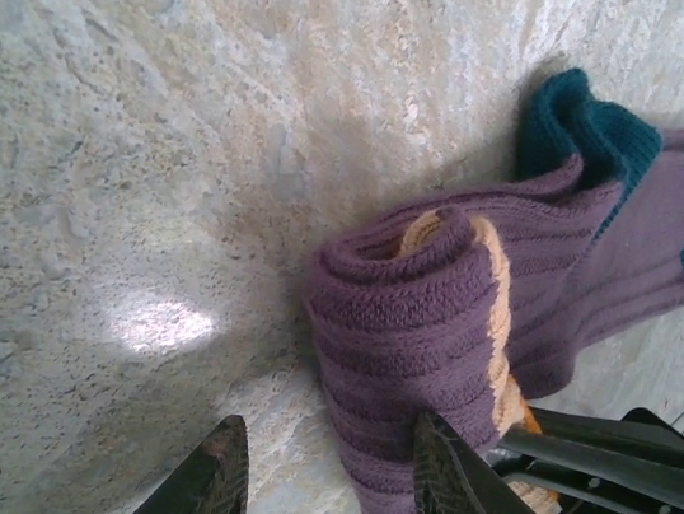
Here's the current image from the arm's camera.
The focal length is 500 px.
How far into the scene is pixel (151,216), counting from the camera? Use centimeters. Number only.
7.8
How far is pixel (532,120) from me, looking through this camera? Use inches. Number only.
5.3
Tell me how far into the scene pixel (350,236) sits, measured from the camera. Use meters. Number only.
0.103
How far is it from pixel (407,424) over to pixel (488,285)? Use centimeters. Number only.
3.1
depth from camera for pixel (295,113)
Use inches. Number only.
3.6
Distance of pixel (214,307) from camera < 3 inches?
No
